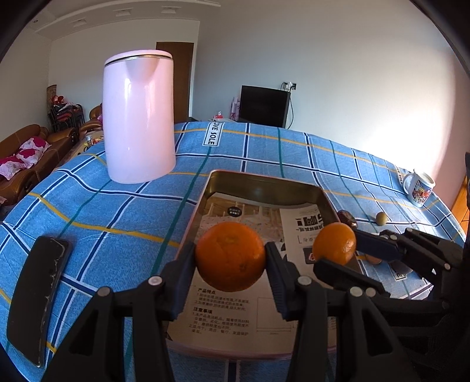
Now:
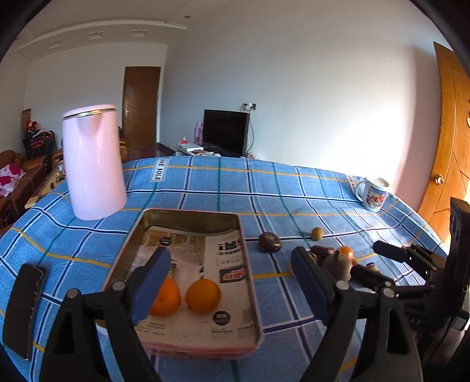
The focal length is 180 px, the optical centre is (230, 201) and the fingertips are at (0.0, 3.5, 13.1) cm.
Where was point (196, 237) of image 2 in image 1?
[269, 208]
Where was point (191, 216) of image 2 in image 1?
[267, 183]
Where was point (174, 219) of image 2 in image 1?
[246, 185]
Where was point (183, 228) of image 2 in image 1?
[253, 197]
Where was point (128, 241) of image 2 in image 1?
[198, 206]
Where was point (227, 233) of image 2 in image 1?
[304, 206]
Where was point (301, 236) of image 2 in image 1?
[367, 219]
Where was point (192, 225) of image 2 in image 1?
[265, 194]
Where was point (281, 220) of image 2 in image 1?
[346, 200]
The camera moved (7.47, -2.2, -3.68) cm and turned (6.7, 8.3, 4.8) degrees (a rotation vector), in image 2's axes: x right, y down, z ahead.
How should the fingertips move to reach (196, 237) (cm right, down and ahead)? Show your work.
Match in image 1: (269, 208)
Lens distortion: small
With the camera's turn undone = (269, 208) rotated by (-6.7, -8.3, -4.8) degrees = (244, 227)
Parallax in x = 244 - 196 = 48 px
Pixels from centre = 244 - 230 = 14 px
Depth = (focal length * move right - pixels from centre * move ahead) / parallax = (180 * 7.47 - 14 * (-3.68)) / 48 = (1344.6 - (-51.52)) / 48 = 1396.12 / 48 = 29.1 cm
Right of the camera ≈ -5.5 cm
Down from the camera ≈ 6.0 cm
Offset = (right, down, depth) - fingertips = (-5.5, 6.0, 29.1) - (0.0, 3.5, 13.1) = (-5.5, 2.5, 16.0) cm
Between the fingers? no
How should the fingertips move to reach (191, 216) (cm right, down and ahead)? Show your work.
Match in image 1: (267, 183)
Lens distortion: small
With the camera's turn undone = (267, 183) rotated by (-6.7, -8.3, -4.8) degrees = (240, 202)
Parallax in x = 240 - 191 = 49 px
Pixels from centre = 240 - 230 = 10 px
Depth = (focal length * move right - pixels from centre * move ahead) / parallax = (180 * 7.47 - 10 * (-3.68)) / 49 = (1344.6 - (-36.8)) / 49 = 1381.4 / 49 = 28.2 cm
Right of the camera ≈ -6.1 cm
Down from the camera ≈ 2.5 cm
Offset = (right, down, depth) - fingertips = (-6.1, 2.5, 28.2) - (0.0, 3.5, 13.1) = (-6.1, -1.0, 15.1) cm
Between the fingers? no
